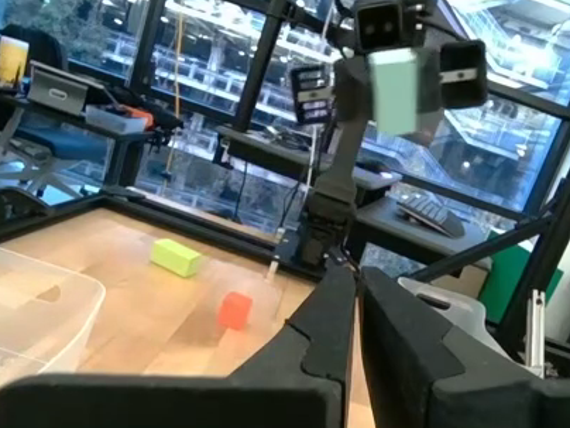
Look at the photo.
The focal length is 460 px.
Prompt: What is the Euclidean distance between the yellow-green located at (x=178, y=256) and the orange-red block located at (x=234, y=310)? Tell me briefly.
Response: roughly 0.14 m

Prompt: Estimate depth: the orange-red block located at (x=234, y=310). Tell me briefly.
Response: Maybe 0.55 m.

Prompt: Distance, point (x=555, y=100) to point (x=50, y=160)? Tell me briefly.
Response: Estimated: 3.54 m.

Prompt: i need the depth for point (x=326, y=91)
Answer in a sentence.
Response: Point (x=326, y=91) sits about 0.46 m away.

